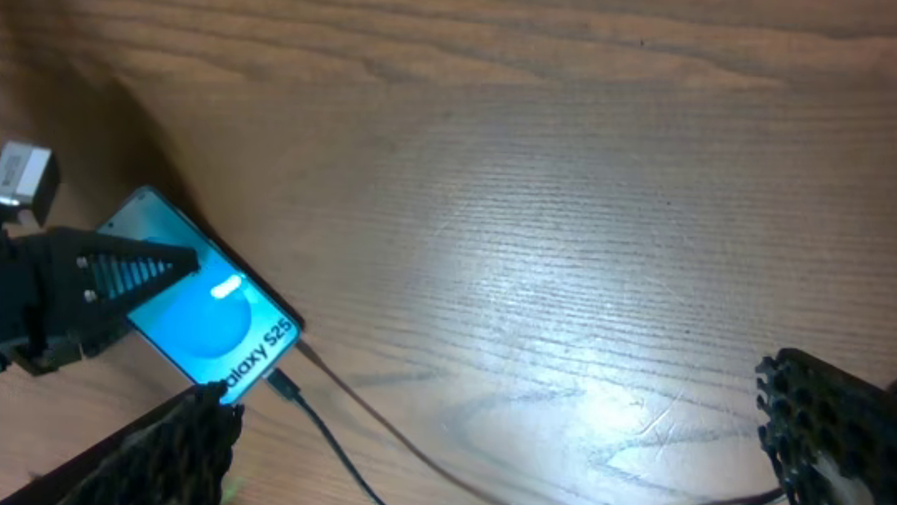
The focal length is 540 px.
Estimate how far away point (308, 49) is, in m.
0.303
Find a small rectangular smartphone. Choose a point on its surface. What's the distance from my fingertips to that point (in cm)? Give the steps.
Where the fingertips would meet: at (474, 413), depth: about 9.5 cm
Small rectangular smartphone: at (217, 324), depth: about 35.3 cm
Ahead = object depth - fingertip depth = 35.3 - 9.5 = 25.8 cm
Right of the fingertips: about -17.0 cm
Down from the fingertips: about 3.7 cm
Distance = sqrt(ahead^2 + right^2 + down^2) = sqrt(25.8^2 + (-17.0)^2 + 3.7^2) = 31.1 cm
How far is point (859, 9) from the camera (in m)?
0.225
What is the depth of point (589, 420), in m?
0.323
